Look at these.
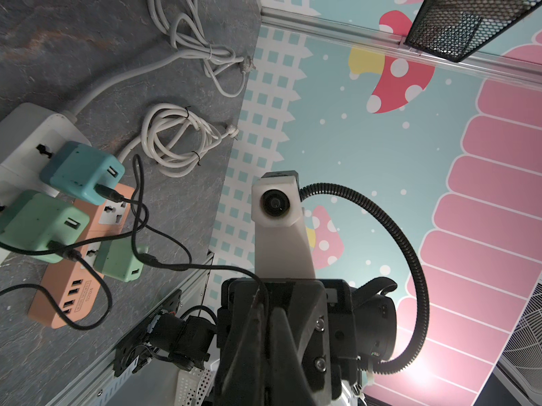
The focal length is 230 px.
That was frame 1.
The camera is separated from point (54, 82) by 199 millimetres.
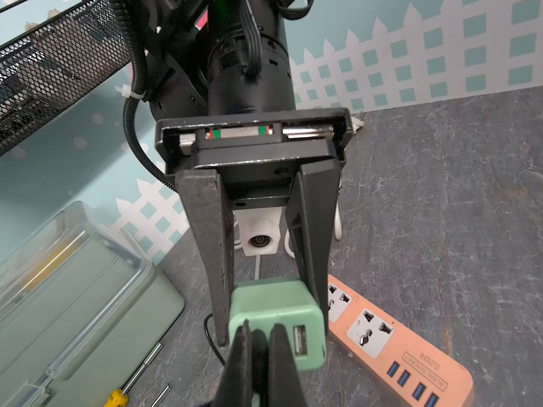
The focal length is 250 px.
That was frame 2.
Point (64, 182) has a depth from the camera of 485 millimetres.
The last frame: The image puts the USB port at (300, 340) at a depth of 106 millimetres.
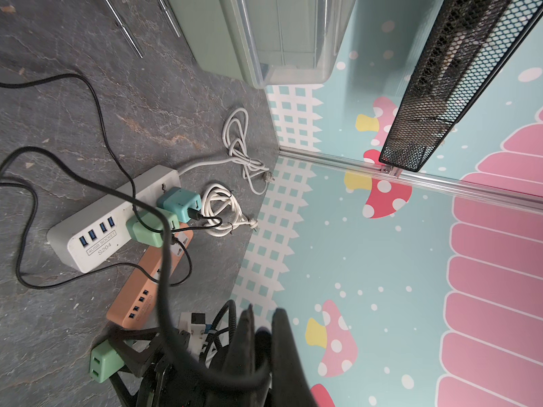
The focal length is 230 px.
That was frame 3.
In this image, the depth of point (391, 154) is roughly 505 millimetres.
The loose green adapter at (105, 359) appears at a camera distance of 293 millimetres.
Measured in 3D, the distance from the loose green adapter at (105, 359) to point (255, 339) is 328 millimetres.
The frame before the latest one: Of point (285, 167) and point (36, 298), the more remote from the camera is point (36, 298).
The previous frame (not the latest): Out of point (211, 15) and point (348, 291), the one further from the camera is point (348, 291).
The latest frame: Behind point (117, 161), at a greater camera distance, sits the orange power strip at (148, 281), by 63 millimetres.
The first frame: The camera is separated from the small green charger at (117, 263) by 265 millimetres.
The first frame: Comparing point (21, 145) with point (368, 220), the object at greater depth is point (368, 220).
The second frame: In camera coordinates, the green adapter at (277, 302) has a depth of 110 millimetres.
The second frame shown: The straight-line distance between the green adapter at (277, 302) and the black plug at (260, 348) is 23 millimetres.
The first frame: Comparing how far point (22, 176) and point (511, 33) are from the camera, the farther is point (511, 33).
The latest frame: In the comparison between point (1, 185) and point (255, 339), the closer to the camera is point (255, 339).
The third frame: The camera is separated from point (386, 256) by 776 millimetres.
